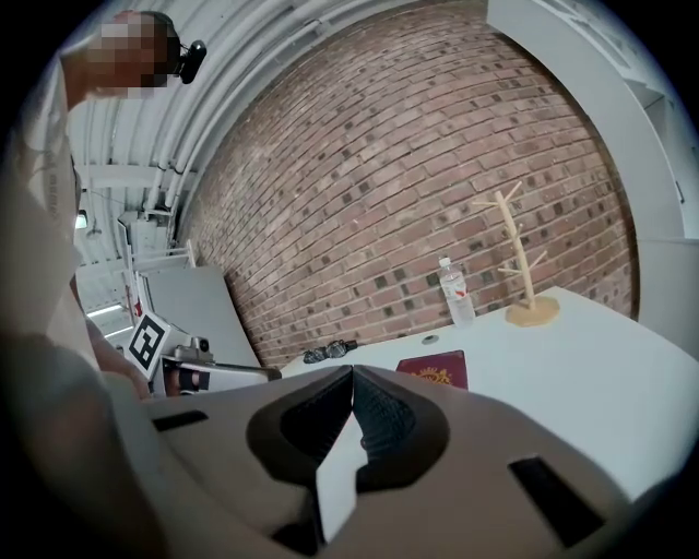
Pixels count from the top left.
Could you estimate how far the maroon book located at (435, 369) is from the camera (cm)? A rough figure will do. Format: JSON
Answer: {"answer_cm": 29}
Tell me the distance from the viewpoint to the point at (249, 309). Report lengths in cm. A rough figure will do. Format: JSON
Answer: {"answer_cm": 103}
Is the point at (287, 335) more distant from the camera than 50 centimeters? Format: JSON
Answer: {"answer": true}
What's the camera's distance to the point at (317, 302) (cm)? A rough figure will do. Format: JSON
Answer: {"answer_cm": 76}
